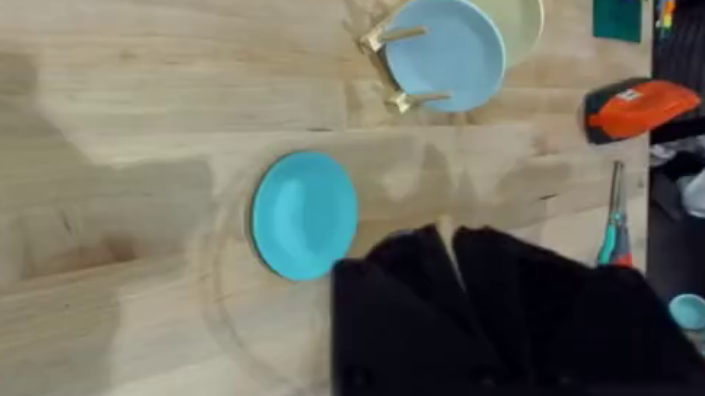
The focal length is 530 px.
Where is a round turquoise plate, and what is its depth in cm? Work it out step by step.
Pixel: (305, 206)
Edge pixels: (304, 152), (304, 280)
Apparent size = 280 - 152 = 128 px
Actual size ~ 11.5 cm
Distance from the camera = focal length * actual size / apparent size = 530 * 11.5 / 128 = 47.6 cm
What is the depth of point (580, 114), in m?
0.78
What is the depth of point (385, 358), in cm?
13.1
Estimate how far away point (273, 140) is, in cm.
45.7
